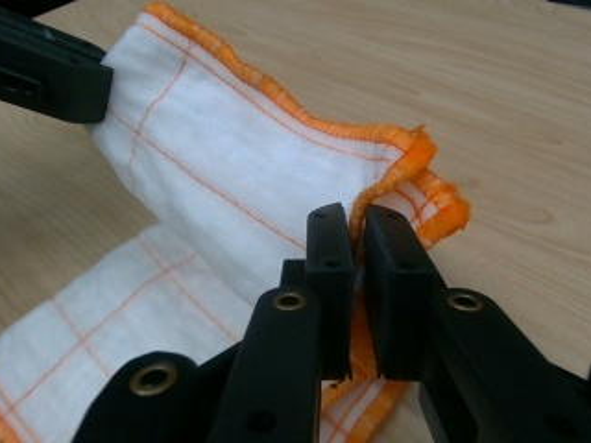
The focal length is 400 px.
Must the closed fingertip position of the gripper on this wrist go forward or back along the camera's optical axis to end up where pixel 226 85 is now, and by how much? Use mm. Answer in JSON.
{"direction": "forward", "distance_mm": 20}

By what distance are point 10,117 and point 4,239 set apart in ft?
0.453

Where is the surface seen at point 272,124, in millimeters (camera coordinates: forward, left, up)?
(120, 7, 29)

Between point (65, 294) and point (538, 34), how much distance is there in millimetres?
386

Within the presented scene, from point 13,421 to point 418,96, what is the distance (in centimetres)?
28.6

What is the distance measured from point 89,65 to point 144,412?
0.125 metres

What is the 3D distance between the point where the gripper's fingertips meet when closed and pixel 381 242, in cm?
3.2

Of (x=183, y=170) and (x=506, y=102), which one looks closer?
(x=183, y=170)

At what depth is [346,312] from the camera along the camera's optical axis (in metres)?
0.075

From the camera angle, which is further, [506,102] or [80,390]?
[506,102]

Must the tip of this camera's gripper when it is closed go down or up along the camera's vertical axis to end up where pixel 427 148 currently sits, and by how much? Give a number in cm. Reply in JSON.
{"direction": "up", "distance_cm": 2.3}

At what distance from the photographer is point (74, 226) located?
239mm

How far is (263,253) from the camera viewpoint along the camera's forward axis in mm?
100

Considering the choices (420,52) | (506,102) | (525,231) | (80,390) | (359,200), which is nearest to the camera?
(359,200)

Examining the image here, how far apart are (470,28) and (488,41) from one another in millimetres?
26

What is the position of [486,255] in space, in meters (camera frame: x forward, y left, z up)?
(0.194, -0.095, -0.017)

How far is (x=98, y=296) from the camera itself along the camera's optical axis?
19.1cm

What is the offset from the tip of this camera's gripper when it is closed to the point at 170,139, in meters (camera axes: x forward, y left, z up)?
(0.017, 0.053, 0.032)

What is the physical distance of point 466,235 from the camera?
203mm

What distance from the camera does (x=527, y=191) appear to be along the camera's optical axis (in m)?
0.217

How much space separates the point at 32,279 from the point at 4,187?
0.297 ft

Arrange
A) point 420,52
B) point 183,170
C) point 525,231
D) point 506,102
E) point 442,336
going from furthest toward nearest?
point 420,52, point 506,102, point 525,231, point 183,170, point 442,336

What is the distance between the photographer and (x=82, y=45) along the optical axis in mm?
144

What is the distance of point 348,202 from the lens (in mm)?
97

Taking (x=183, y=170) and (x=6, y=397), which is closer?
(x=183, y=170)

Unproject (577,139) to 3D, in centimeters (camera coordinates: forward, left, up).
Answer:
(23.8, -17.4, 5.1)

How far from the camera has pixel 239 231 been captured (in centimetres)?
10.5
